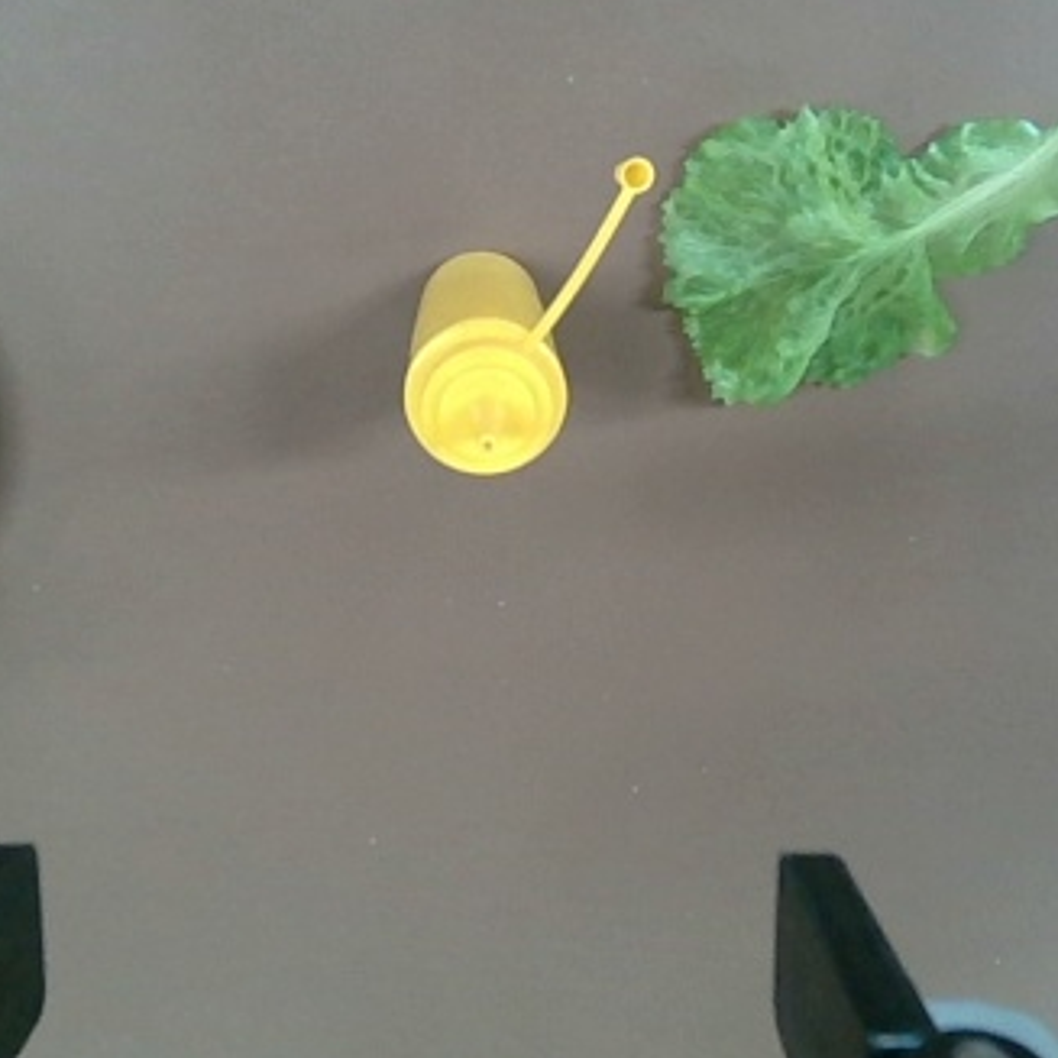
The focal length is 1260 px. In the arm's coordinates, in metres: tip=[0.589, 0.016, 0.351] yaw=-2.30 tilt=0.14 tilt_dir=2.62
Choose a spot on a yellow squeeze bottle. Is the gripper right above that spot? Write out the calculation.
Yellow squeeze bottle: at (483, 396)
Where the gripper would land: (437, 459)
Gap right in the picture ≈ 0.014 m
Gap up in the picture ≈ 0.018 m
Picture right, in the arm's axes = (cos(yaw), sin(yaw)) = (cos(-2.30), sin(-2.30)) = (-0.666, -0.746)
Picture up, in the arm's axes = (-sin(yaw), cos(yaw)) = (0.746, -0.666)
Move = gap right * picture right + gap up * picture up = 0.014 * (-0.666, -0.746) + 0.018 * (0.746, -0.666) = (0.004, -0.022) m
New position = tip + move = (0.589, 0.016) + (0.004, -0.022) = (0.593, -0.006) m
Distance to move = sqrt(0.004^2 + (-0.022)^2) = 0.022 m
Lined up (within 0.02 m)? 0.022 >= 0.02, so no
